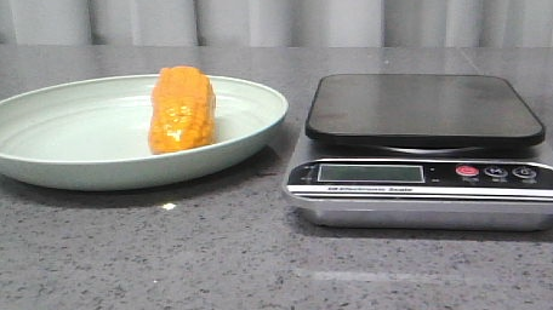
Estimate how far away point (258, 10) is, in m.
0.746
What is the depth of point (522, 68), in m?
0.831
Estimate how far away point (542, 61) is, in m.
0.817
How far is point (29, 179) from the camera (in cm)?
31.4
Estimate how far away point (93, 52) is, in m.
0.789
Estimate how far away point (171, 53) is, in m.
0.766
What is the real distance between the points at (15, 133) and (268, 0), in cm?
41.4
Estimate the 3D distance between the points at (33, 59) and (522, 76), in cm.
65.2
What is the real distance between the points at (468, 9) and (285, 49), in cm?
23.7
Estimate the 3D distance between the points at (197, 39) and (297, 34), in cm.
13.5
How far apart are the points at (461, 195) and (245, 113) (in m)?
0.227
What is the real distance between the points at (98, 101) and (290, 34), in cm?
37.8
